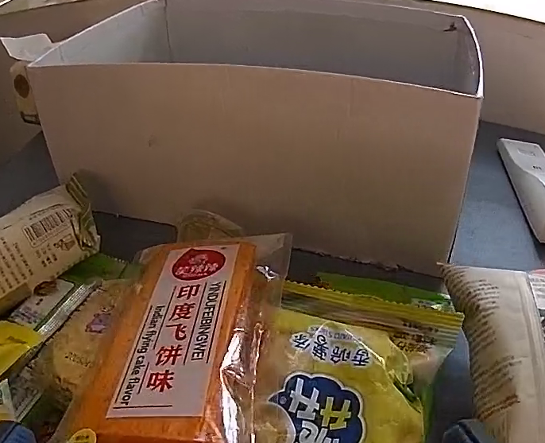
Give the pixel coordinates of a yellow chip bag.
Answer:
(338, 436)

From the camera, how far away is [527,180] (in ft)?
1.155

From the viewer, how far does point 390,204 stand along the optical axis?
27.1cm

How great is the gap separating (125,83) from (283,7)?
0.671ft

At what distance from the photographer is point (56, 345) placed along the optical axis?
0.212 metres

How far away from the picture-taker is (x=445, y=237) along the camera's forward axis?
0.899 ft

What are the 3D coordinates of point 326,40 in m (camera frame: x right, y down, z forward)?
(0.051, -0.165, 0.421)

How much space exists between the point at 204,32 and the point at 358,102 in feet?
0.866

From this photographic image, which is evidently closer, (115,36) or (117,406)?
(117,406)

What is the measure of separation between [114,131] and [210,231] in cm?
9.1

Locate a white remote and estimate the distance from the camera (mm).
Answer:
[541,192], 330 mm

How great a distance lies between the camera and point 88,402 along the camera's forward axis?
0.161 meters

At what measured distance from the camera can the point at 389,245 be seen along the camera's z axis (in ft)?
0.946

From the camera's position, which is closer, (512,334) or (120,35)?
(512,334)

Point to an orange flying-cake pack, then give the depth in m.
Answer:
[164, 363], 0.172 m

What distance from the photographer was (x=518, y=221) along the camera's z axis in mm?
339

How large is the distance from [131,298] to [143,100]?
124 mm

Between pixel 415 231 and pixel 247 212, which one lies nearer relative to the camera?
pixel 415 231

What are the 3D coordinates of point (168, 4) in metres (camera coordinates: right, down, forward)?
(-0.098, -0.216, 0.441)

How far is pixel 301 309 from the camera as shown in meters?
0.215
